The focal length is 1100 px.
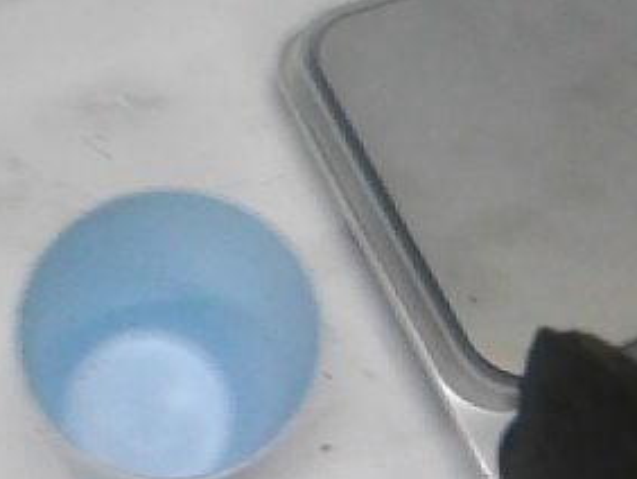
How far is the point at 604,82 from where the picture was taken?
1.255ft

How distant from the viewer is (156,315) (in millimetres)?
342

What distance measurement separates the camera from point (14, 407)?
0.336 metres

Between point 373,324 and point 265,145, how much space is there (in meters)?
0.073

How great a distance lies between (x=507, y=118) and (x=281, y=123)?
79 mm

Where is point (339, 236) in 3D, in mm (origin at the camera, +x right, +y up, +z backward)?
(7, 1, -381)

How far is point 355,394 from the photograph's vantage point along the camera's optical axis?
359 mm

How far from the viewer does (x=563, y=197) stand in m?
0.359

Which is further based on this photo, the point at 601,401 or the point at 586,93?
the point at 586,93

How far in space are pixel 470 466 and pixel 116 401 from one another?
0.110 metres

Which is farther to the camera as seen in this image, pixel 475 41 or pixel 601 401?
pixel 475 41

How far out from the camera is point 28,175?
36.8cm

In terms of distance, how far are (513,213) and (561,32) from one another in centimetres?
7.6

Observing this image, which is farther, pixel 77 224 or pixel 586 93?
pixel 586 93

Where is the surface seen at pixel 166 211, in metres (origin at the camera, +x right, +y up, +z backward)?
(-0.040, 0.007, -0.291)

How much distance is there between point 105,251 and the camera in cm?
29.7

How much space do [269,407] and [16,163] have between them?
128 mm

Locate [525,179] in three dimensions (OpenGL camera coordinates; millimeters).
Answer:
(64, 19, -359)

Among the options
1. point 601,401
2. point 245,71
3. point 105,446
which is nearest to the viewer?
point 601,401

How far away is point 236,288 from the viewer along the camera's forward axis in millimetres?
311

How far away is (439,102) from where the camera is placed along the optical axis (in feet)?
1.199

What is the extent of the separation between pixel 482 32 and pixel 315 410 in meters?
0.138

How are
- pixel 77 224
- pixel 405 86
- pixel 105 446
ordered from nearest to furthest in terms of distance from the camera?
pixel 77 224 < pixel 105 446 < pixel 405 86
